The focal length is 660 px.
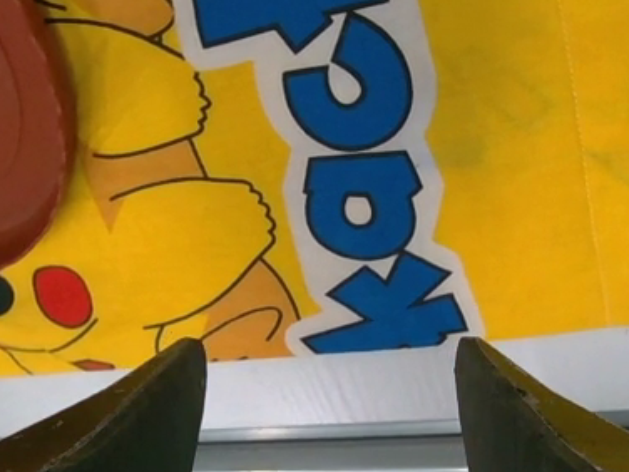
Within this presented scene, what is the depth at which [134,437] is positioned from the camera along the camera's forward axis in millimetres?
97

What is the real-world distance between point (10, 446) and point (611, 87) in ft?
0.630

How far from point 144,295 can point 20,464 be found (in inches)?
8.98

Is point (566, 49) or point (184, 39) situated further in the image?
point (184, 39)

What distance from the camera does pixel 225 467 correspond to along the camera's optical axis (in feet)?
1.170

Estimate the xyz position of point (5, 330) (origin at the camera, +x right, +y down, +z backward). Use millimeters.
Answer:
(-160, 49, -346)

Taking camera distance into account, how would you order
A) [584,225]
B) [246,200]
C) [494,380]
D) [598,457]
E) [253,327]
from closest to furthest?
[598,457] → [494,380] → [584,225] → [246,200] → [253,327]

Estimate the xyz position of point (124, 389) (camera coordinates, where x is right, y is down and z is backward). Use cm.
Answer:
(-3.2, 2.6, -11.0)

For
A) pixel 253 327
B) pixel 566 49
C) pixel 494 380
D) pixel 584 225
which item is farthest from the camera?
pixel 253 327

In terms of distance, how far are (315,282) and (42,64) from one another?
134 millimetres

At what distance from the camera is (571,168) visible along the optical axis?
219 mm

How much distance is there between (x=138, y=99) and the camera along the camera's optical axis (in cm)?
25.4

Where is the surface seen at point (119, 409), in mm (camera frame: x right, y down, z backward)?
(-29, 26, -99)

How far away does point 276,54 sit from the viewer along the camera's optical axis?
229 mm

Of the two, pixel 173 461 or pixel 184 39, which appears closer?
pixel 173 461

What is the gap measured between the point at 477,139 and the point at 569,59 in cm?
3.9

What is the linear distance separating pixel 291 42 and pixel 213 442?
225 millimetres

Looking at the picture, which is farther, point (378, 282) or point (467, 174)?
point (378, 282)

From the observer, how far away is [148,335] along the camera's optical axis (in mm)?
316

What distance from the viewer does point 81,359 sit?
0.342 m

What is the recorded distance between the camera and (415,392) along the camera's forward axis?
0.953 feet

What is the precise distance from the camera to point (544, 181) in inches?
8.83

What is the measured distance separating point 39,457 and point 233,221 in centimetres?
19.0
